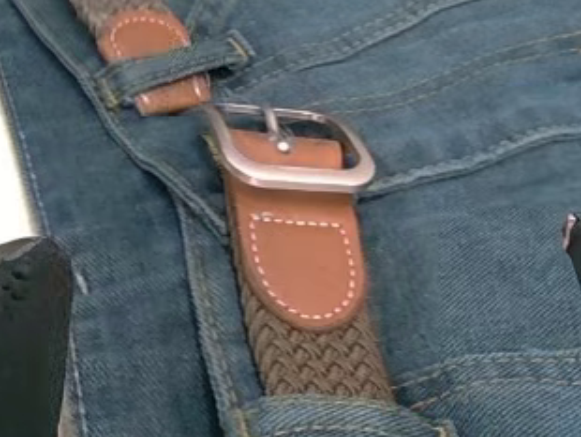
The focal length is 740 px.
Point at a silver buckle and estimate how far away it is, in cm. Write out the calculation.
Location: (353, 179)
Opposite edges: (216, 142), (371, 159)
Apparent size = √((371 - 216)² + (159 - 142)²) = 156 px
True size ≈ 4.1 cm
Depth = focal length × true size / apparent size = 740 × 4.1 / 156 = 19.4 cm
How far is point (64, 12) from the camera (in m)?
0.258
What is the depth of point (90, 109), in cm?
23.3
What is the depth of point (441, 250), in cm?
18.6
